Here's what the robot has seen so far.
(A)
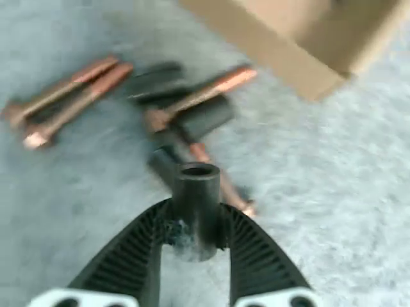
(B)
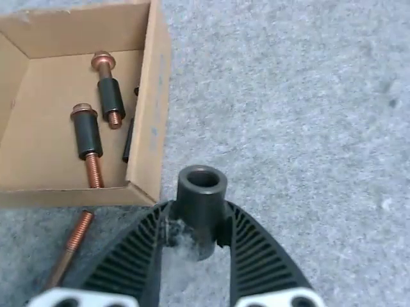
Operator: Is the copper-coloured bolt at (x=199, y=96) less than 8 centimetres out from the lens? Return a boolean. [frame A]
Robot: False
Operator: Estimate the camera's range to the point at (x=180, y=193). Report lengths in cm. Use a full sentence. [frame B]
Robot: The photo places the point at (x=180, y=193) at a depth of 11.0 centimetres.
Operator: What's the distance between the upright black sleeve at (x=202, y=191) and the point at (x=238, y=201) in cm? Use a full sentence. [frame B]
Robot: The vector from the upright black sleeve at (x=202, y=191) to the point at (x=238, y=201) has a length of 10.5 centimetres.
